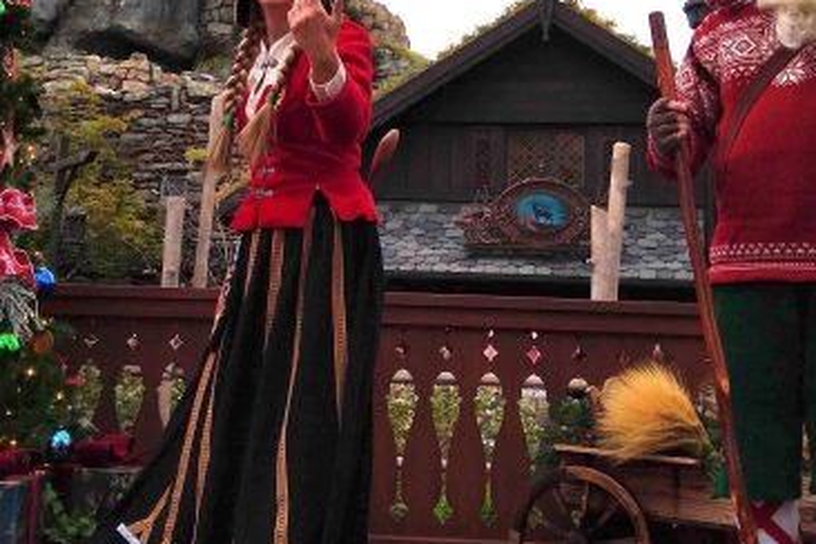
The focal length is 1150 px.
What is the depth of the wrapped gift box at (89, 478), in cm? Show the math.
Endpoints: (132, 435), (68, 504)
Actual size ≈ 28.7 cm
Apparent size = √((132 − 68)² + (504 − 435)²) = 94 px
Depth = focal length × actual size ÷ apparent size = 1150 × 28.7 ÷ 94 = 351.1 cm
